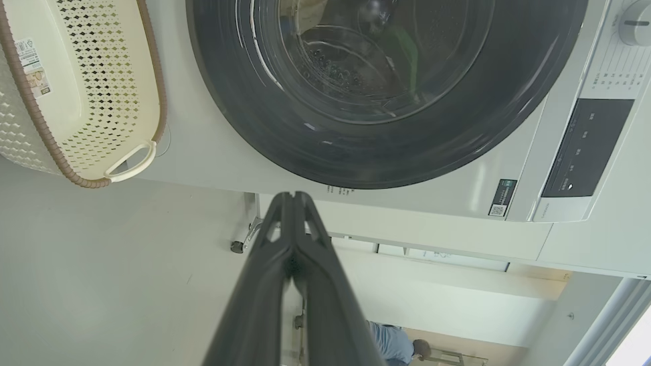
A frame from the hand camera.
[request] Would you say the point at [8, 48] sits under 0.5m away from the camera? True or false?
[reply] True
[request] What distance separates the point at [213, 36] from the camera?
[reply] 40.2cm
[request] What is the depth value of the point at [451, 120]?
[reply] 43.9cm
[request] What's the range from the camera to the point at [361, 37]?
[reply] 44.6cm
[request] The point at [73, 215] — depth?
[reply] 50.0cm
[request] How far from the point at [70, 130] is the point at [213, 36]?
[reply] 27.4cm
